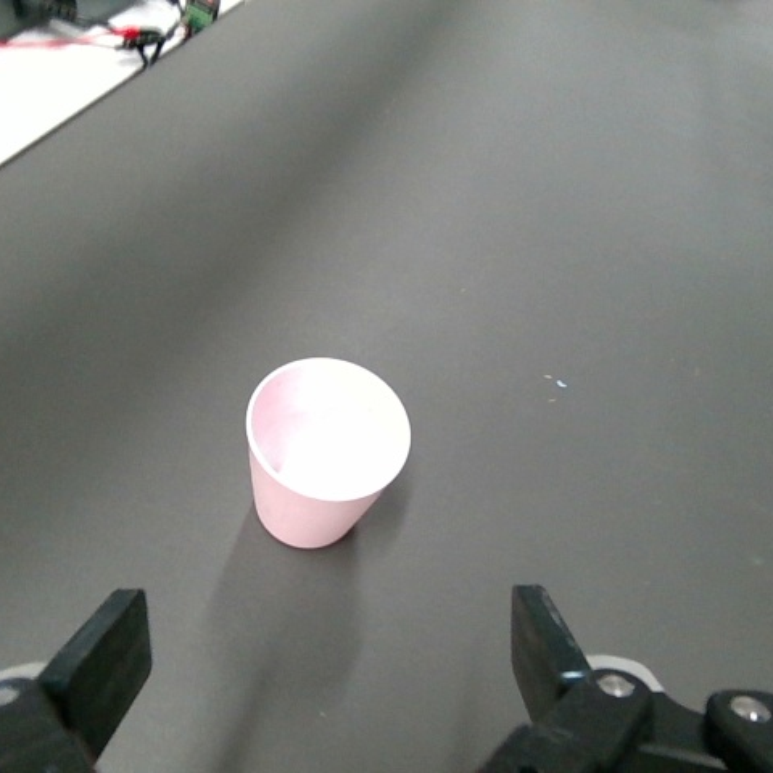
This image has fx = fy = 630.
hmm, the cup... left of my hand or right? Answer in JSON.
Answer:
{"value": "left"}
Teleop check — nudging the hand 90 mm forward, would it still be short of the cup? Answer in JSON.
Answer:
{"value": true}
